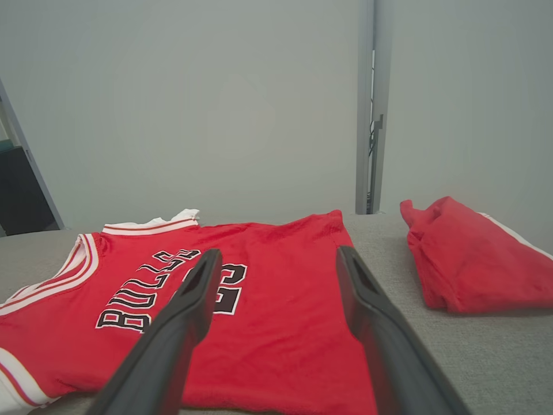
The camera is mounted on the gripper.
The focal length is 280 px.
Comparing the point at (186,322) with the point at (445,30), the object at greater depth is the point at (445,30).
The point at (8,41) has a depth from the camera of 0.735 m.
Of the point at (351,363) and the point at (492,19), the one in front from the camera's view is the point at (351,363).
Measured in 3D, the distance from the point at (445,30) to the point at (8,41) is 1.073 m.
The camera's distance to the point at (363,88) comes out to 0.706 m.
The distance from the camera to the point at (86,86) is 0.759 m.
